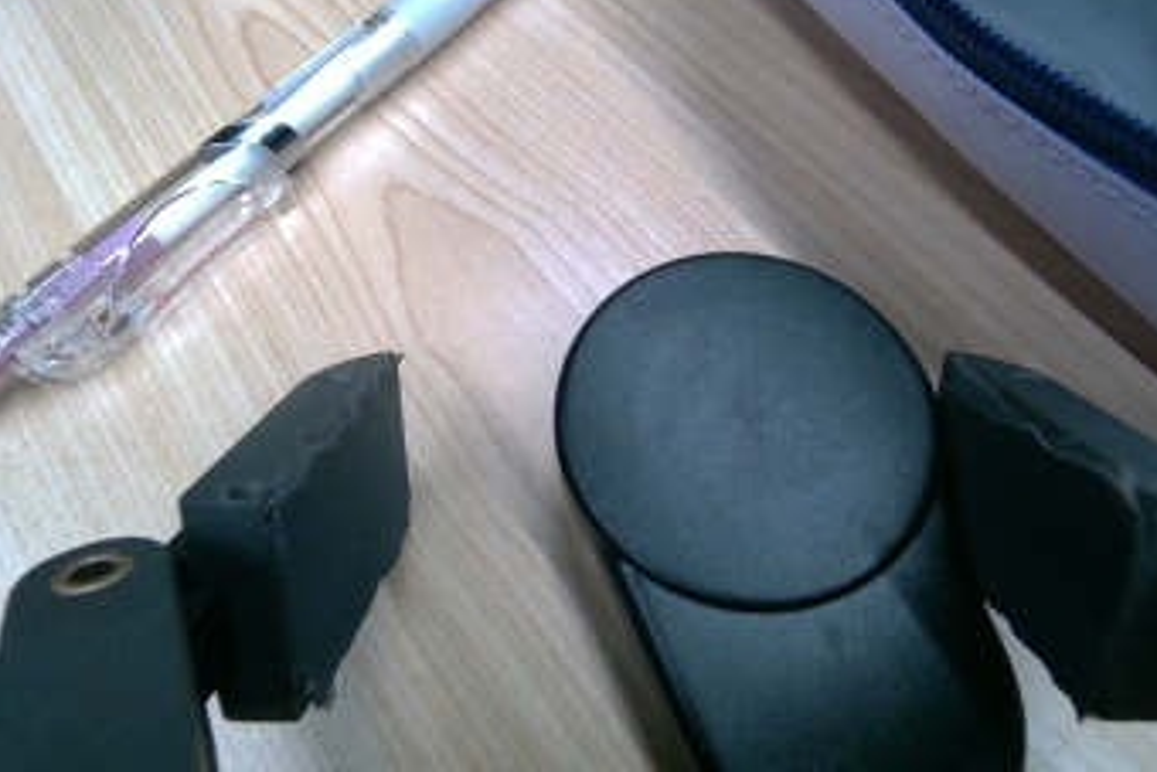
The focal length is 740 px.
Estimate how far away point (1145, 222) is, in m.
0.086
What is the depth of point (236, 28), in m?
0.151
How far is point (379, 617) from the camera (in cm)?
9.8
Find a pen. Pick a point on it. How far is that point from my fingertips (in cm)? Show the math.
Where the fingertips would meet: pixel (666, 406), depth ≈ 11.2 cm
Pen: pixel (90, 304), depth ≈ 11.0 cm
Forward = object depth - fingertip depth = 11.0 - 11.2 = -0.2 cm
Right of the fingertips ≈ -8.6 cm
Down from the fingertips ≈ -1.5 cm
Total distance = √(forward² + right² + down²) = √((-0.2)² + (-8.6)² + (-1.5)²) = 8.7 cm
